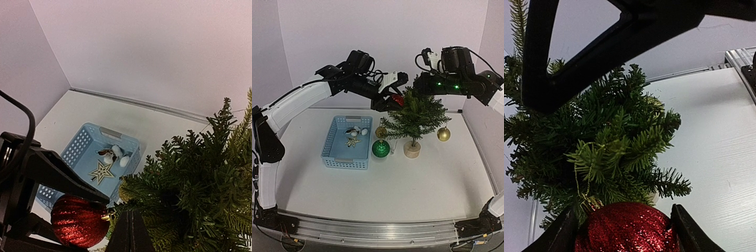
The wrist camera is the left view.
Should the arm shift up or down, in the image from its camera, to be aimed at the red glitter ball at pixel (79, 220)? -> Down
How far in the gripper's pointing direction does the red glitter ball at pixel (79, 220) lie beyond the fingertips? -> Roughly 1.0 inches
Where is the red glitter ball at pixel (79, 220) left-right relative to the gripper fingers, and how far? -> Left 1.7 inches
